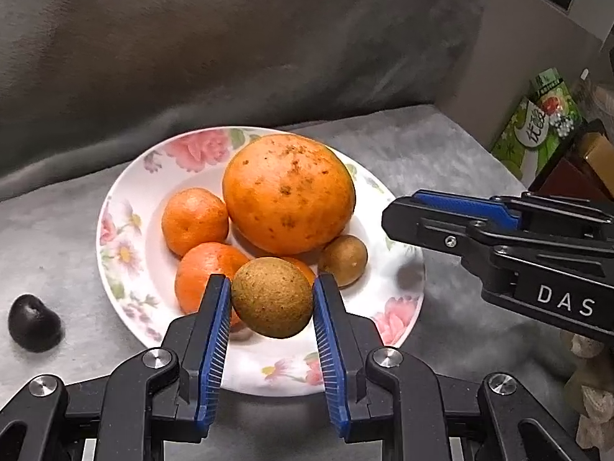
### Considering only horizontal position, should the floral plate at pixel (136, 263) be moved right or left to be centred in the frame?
Right.

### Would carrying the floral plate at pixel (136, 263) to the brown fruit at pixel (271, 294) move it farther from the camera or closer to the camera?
Closer.

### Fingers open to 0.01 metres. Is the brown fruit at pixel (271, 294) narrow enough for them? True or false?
False.

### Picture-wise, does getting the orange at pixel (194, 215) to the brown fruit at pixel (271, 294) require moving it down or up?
Down.

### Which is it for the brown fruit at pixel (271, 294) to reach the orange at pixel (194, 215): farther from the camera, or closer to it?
Farther.

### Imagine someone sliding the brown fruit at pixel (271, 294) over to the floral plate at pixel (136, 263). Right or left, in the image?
Left.

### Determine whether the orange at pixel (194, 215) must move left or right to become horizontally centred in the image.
Right.

